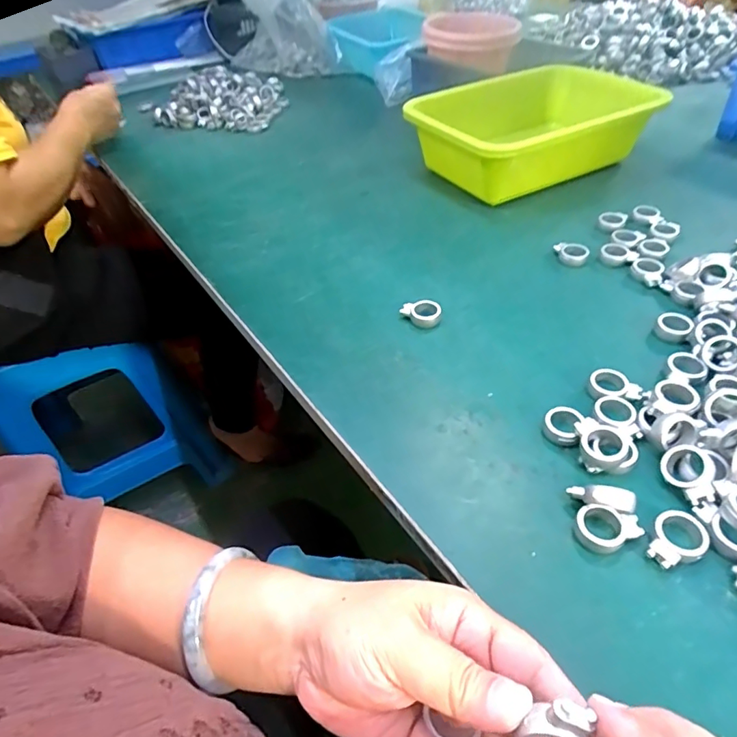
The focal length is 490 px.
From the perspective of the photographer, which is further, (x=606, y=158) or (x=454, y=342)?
(x=606, y=158)

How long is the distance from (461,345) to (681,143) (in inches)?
19.20

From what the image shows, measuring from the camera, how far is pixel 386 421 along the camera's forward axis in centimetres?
34.4

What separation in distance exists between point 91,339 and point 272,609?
715 mm

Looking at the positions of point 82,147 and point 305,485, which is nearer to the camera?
point 82,147

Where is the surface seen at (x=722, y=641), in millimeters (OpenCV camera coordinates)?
(167, 129, 231)

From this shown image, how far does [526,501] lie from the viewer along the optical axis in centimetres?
29.3

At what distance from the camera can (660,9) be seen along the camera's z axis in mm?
824

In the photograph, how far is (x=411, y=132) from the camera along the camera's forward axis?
2.201ft

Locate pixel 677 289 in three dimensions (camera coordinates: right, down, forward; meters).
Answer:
(0.263, -0.067, 0.415)

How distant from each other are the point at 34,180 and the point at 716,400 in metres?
0.728

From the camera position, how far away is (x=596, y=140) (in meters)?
0.519

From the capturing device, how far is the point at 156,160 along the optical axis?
0.734 metres

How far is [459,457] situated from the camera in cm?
31.6

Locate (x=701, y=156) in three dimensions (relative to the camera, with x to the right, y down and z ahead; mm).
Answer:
(413, -263, 605)

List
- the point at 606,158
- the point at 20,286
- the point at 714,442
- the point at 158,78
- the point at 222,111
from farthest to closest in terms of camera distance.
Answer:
the point at 158,78 → the point at 222,111 → the point at 20,286 → the point at 606,158 → the point at 714,442

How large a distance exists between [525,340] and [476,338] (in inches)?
1.54

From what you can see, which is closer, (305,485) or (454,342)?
(454,342)

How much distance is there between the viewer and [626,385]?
0.339m

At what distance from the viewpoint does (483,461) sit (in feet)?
1.037

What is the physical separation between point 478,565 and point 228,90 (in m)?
0.881

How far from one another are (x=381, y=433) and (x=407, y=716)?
164mm

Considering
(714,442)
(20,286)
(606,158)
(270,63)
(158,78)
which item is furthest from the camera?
(270,63)
